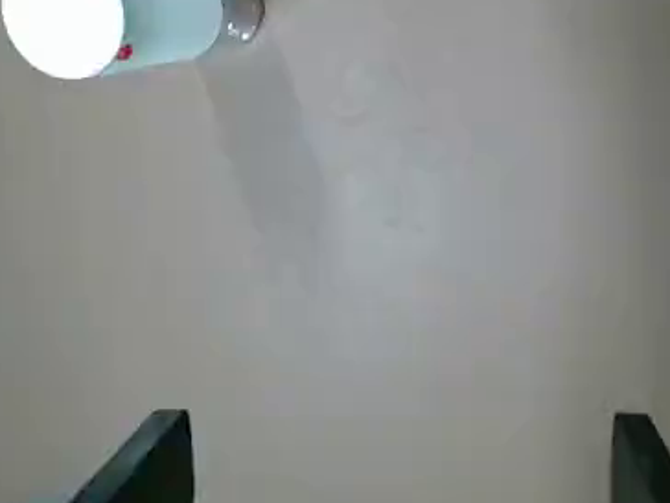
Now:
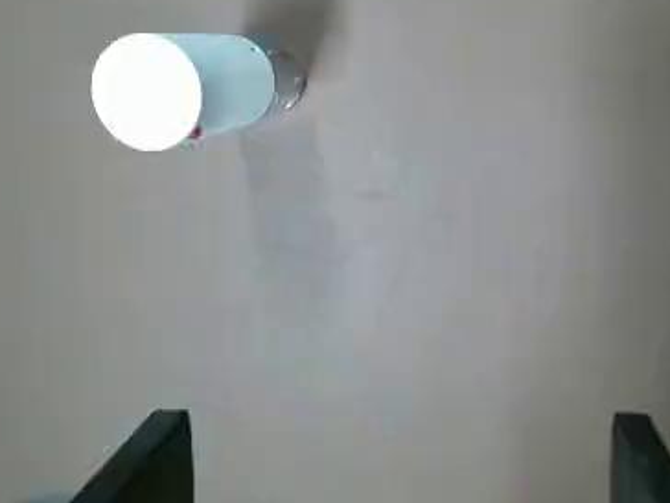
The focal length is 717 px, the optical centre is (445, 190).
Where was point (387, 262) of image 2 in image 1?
[378, 192]
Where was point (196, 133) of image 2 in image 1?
[124, 54]
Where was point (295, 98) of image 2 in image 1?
[252, 29]
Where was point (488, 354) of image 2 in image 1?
[499, 277]
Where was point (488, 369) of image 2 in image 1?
[501, 293]
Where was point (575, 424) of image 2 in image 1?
[602, 341]
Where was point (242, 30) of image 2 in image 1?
out of view
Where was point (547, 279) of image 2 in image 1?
[552, 187]
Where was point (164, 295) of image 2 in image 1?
[151, 259]
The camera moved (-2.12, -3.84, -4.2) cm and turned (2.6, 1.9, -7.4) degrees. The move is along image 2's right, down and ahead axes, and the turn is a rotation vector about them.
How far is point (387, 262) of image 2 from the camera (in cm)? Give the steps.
In image 1: (378, 192)
Lens distortion: small
Without the rotation = (378, 192) rotated by (-2.6, -1.9, 7.4) degrees = (352, 214)
Disparity in y = 214 − 262 = -48 px
Pixels from centre = 214 − 190 = 24 px
Depth = (focal length × move down − pixels from centre × move ahead) ÷ disparity = (717 × (-3.84) − 24 × (-4.2)) ÷ (-48) = (-2753.28 − (-100.8)) ÷ (-48) = -2652.48 ÷ (-48) = 55.3 cm
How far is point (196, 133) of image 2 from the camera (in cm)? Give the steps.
In image 1: (124, 54)
Lens distortion: small
Without the rotation = (124, 54) rotated by (-2.6, -1.9, 7.4) degrees = (116, 44)
Disparity in y = 44 − 133 = -89 px
Pixels from centre = 44 − 190 = -146 px
Depth = (focal length × move down − pixels from centre × move ahead) ÷ disparity = (717 × (-3.84) − (-146) × (-4.2)) ÷ (-89) = (-2753.28 − 613.2) ÷ (-89) = -3366.48 ÷ (-89) = 37.8 cm
